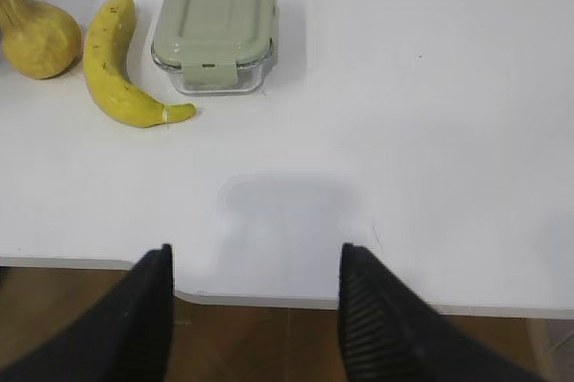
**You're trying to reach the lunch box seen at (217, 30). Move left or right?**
Easy: left.

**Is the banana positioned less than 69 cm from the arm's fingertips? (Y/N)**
Y.

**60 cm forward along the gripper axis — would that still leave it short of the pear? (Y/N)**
N.

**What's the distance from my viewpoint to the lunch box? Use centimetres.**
Estimated at 42 cm.

